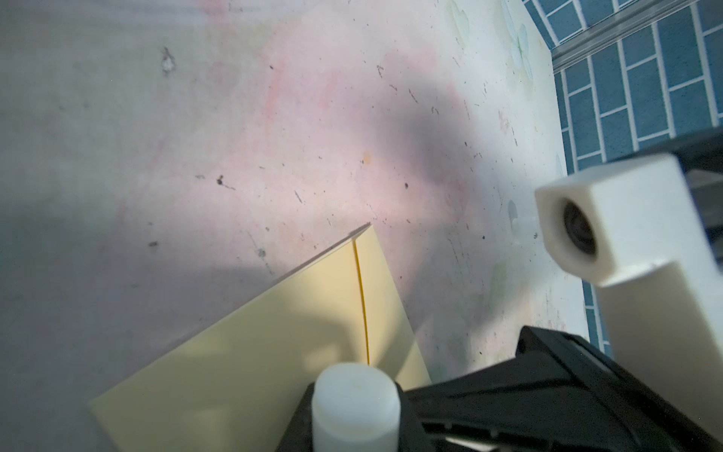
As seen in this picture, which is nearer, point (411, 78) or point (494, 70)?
point (411, 78)

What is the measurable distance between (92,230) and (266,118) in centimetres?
6.3

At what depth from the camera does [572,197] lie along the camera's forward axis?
7.9cm

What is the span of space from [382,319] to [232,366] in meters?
0.070

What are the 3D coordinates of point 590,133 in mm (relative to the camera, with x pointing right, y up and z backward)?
(464, 207, -493)

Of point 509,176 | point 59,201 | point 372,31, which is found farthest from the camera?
point 509,176

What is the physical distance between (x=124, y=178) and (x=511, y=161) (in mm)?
325

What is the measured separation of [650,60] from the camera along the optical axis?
0.434 meters

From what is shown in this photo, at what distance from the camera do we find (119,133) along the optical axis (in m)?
0.071

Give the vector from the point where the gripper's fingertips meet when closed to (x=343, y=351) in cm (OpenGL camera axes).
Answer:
(-0.3, 0.9, -1.5)

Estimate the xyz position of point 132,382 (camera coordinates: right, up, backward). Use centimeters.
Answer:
(-5.8, -3.3, -6.7)

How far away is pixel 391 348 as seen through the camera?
0.128 m

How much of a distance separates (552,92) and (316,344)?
23.26 inches

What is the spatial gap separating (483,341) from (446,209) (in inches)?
3.89

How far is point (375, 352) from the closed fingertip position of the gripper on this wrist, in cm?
3.0

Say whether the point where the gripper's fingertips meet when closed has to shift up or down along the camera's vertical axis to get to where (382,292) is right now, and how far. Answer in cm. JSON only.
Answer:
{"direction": "up", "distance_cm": 2.9}

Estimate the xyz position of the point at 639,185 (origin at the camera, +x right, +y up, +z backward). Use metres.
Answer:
(0.075, 0.015, -0.066)

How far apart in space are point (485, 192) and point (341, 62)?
16.2 cm

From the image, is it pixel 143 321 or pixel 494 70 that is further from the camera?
pixel 494 70

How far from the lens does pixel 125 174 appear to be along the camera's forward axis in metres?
0.070

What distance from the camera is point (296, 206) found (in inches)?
4.05

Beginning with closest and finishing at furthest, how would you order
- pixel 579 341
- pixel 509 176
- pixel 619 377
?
1. pixel 619 377
2. pixel 579 341
3. pixel 509 176

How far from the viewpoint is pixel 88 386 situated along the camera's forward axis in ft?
0.202

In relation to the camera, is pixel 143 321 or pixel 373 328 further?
pixel 373 328

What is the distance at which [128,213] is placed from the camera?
0.070 meters

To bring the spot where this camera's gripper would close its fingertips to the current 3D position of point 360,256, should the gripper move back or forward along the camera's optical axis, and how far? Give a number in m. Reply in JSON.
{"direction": "forward", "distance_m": 0.027}

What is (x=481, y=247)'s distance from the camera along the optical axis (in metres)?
0.207
